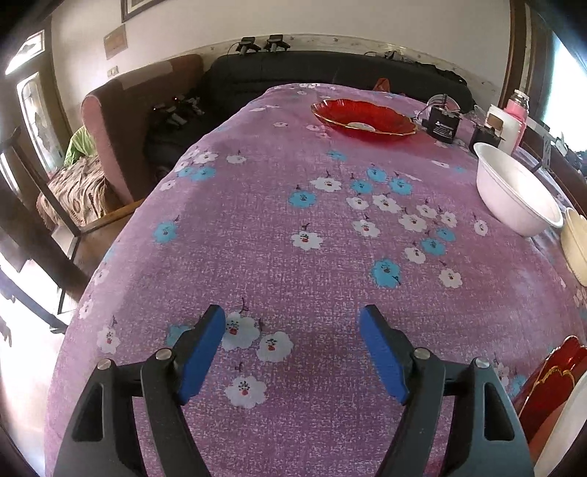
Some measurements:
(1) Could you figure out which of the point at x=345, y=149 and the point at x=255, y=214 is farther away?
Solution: the point at x=345, y=149
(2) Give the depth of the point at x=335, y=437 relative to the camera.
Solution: 0.079 metres
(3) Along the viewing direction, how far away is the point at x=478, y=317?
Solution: 0.114 metres
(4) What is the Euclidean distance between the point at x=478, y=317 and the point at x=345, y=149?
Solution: 0.222 metres
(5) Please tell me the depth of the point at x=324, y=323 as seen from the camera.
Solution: 0.120 metres
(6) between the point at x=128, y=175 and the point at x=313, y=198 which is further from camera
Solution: the point at x=128, y=175
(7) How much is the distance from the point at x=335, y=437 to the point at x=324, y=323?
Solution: 0.064 metres
